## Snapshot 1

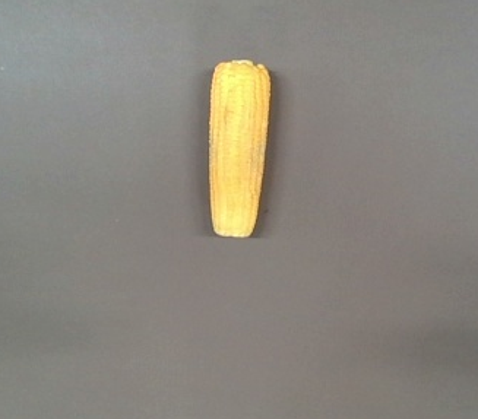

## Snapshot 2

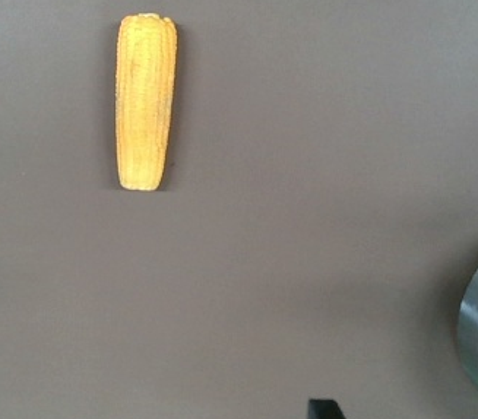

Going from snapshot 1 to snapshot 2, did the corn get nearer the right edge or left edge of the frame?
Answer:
left edge
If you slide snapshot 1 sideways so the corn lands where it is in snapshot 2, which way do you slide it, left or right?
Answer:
left
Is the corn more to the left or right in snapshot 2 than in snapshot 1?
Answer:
left
